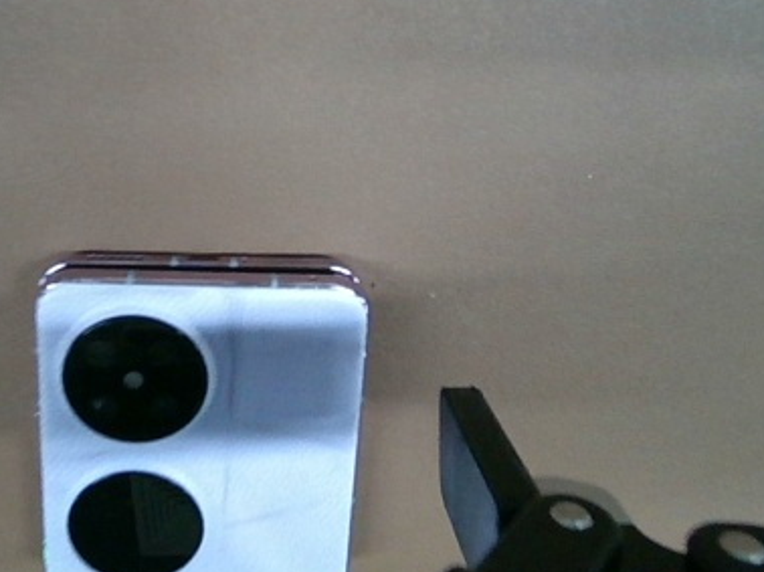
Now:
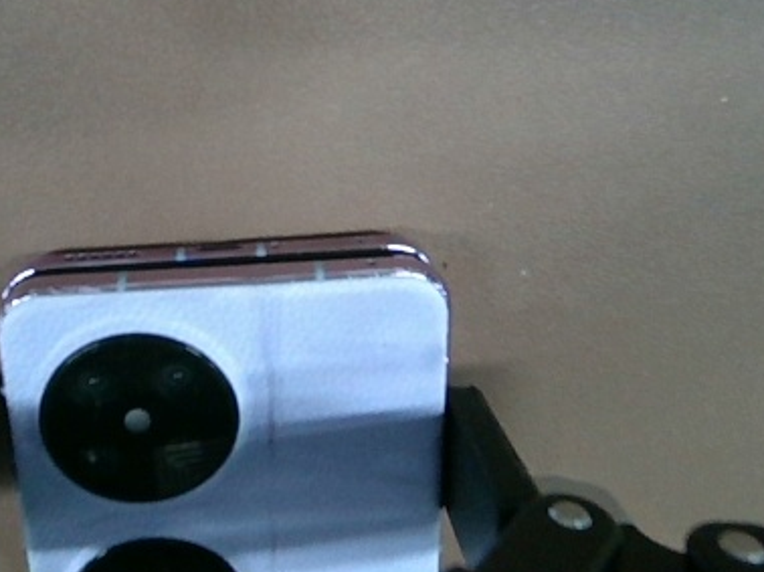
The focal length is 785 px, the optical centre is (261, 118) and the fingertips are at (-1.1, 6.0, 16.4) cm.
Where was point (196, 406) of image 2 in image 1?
[176, 373]
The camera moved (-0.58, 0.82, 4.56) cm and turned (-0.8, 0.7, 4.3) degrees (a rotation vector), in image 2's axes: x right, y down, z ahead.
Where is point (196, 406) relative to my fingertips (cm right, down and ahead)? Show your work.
In image 1: (176, 373)
Lens distortion: small
Without the rotation = (176, 373) rotated by (0.8, -0.7, -4.3) degrees = (186, 367)
Parallax in y = 367 - 406 = -39 px
Pixels from centre = 367 - 118 = 249 px
Depth = (focal length · move down - pixels from centre · move ahead) / parallax = (785 · 0.82 - 249 · 4.56) / (-39) = (643.7 - 1135.44) / (-39) = -491.74 / (-39) = 12.6 cm
Right of the camera = (x - centre x) · depth / focal length = (196 - 261) · 12.6 / 785 = -1.0 cm
Down from the camera = (y - centre y) · depth / focal length = (406 - 118) · 12.6 / 785 = 4.6 cm
Offset = (right, down, depth) - fingertips = (-1.0, 4.6, 12.6) - (-1.1, 6.0, 16.4) = (0.1, -1.4, -3.8) cm
Is that point where the fingertips would close? maybe
